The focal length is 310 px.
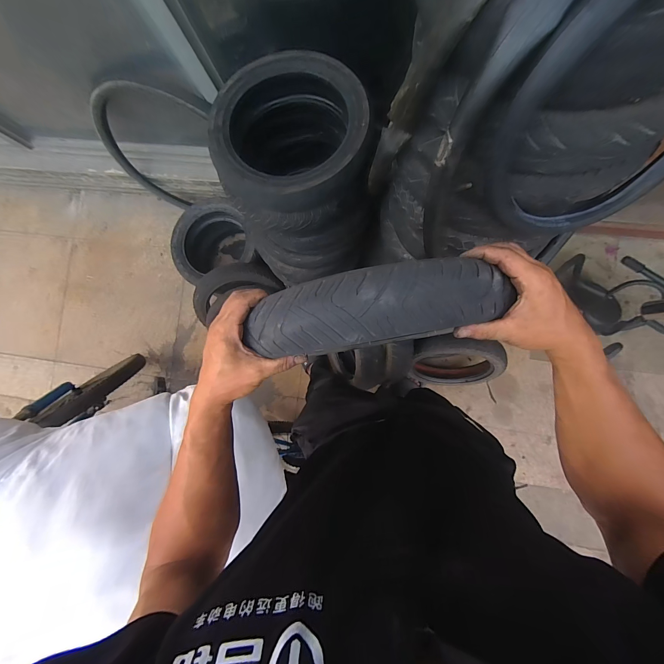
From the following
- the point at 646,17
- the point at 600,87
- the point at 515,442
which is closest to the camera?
the point at 646,17

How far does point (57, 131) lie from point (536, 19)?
1604mm

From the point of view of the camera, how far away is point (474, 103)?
339mm

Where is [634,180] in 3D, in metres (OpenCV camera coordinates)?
(0.432, -0.216, 0.446)

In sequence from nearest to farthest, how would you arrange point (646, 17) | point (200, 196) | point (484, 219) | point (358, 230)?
1. point (646, 17)
2. point (484, 219)
3. point (358, 230)
4. point (200, 196)

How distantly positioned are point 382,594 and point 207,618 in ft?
0.34

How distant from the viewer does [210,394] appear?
1.088 feet

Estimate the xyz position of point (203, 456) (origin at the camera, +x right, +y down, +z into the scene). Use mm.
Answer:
(-135, 131, 328)

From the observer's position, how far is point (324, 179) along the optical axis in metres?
0.61

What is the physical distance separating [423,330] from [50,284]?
1.82m

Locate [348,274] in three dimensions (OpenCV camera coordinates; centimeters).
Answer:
(1.5, -5.4, 29.3)

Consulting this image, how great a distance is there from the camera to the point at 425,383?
4.024 ft

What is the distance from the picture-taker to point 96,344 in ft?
4.69

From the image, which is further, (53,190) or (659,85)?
(53,190)

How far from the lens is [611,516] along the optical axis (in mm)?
310

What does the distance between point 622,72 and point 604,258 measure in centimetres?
109.8

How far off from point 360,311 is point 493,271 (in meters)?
0.15

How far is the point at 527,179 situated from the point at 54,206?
1.99 m

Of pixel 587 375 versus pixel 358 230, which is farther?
pixel 358 230

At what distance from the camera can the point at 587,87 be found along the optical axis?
0.31m

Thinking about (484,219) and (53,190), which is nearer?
(484,219)

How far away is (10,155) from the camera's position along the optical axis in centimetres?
132.9

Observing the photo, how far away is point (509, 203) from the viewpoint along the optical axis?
43.8 cm
